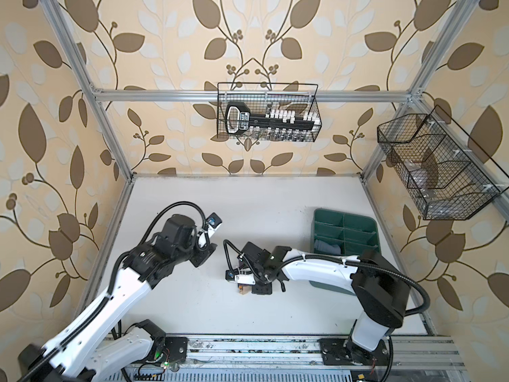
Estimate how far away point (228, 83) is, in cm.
91.0
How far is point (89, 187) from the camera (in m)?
0.938
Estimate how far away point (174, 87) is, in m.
0.929
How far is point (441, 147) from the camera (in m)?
0.774
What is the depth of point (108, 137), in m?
1.065
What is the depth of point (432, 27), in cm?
77.6
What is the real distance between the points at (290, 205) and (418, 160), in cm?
48.3
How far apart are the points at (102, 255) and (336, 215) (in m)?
0.955
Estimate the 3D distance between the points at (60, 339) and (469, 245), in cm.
103.0
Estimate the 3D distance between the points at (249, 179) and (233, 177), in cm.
8.2
